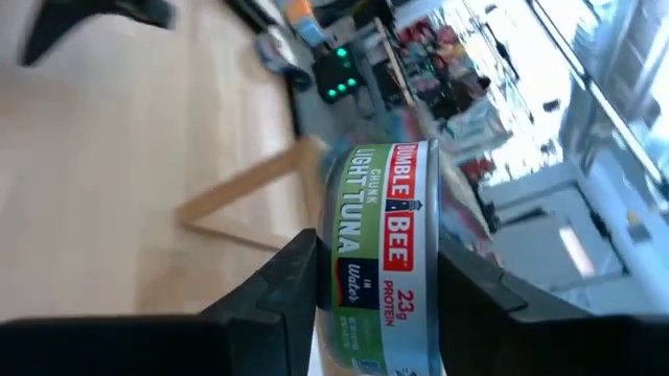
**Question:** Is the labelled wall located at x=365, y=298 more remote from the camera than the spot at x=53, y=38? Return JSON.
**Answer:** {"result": false}

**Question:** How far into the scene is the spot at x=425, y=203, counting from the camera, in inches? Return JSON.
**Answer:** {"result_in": 3.5}

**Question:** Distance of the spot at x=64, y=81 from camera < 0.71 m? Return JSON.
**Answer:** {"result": true}

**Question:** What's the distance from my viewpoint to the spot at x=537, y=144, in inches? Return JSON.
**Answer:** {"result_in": 145.0}

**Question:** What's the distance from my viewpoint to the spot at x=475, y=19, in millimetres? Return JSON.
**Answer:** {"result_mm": 3823}

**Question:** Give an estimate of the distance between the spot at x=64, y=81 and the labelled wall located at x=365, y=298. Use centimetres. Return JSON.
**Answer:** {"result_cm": 34.0}

